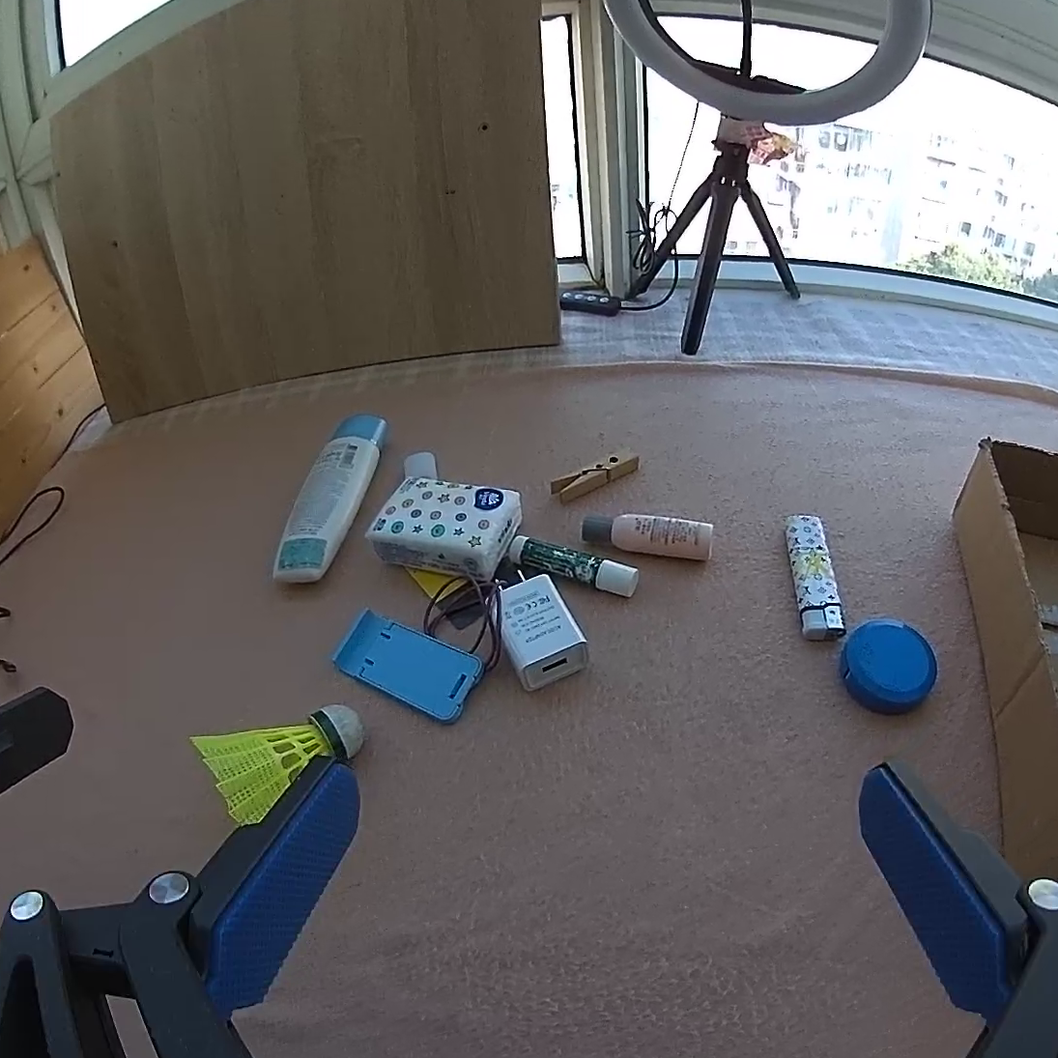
If I want a cropped picture showing the small pink bottle @ x=658, y=536 without the white lotion bottle @ x=328, y=510, should I cut from the right or left side? -> Left.
To approach the tissue pack from the side facing the patterned lighter, do I come in from the left or right, in the camera view? -> Right.
Towing the yellow shuttlecock and the tissue pack away from the lens together, is the tissue pack the trailing one? -> No.
Leave the leftmost of the two items and take the other. Which one gets taken, the white lotion bottle @ x=328, y=510 or the white charger? -> The white charger.
Suppose a pointer is wrongly resting on the green tube instead of the patterned lighter. To fix it, should it slide right or left in the picture? -> Right.
Would pushing the tissue pack to the right, as seen from the camera, move it toward the yellow shuttlecock? -> No.
